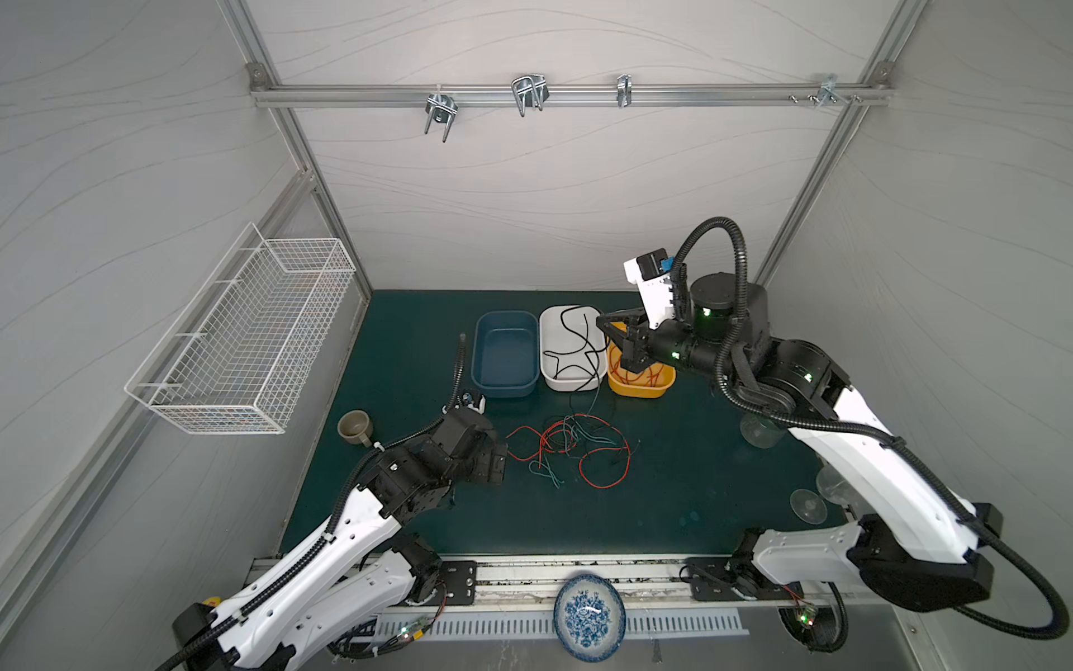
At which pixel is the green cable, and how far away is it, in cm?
(568, 486), 86.8 cm
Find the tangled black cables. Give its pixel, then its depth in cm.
(539, 491), 86.2 cm
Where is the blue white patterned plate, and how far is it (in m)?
(589, 616), 0.710 m
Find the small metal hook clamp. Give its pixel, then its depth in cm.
(624, 96), 79.3 cm
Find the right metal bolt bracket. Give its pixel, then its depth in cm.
(828, 91), 78.0 cm
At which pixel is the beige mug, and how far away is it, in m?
(354, 426), 0.930 m
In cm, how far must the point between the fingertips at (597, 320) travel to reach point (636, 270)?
11.4
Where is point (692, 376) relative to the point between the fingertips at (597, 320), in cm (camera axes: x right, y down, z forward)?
9.6, 6.7, -12.0
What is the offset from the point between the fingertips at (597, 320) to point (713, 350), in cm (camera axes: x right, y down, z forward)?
10.2, 3.6, -16.7
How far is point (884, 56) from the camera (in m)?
0.775
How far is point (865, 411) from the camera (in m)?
0.414
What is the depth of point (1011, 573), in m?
0.373
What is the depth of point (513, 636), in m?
0.701
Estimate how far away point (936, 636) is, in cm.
70.8
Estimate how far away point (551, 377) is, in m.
0.991
